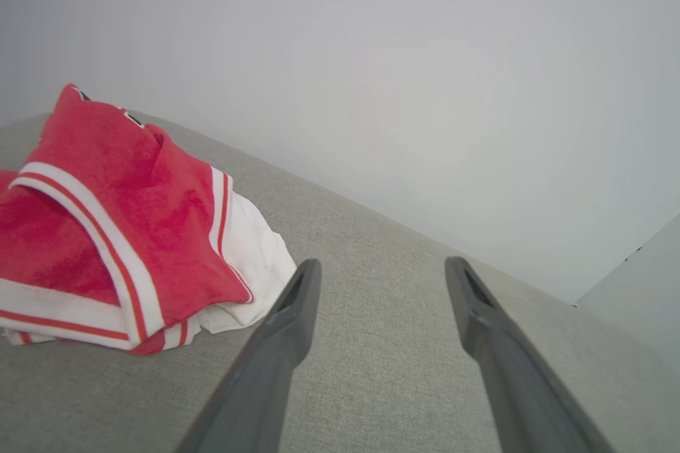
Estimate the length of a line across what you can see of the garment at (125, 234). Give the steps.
True size ≈ 14.0 cm
Edges: (55, 337), (184, 151)
Size in the image = √((184 - 55)² + (337 - 151)²) = 226 px
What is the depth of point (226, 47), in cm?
48.2
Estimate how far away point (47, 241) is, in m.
0.156
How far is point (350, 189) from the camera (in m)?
0.612
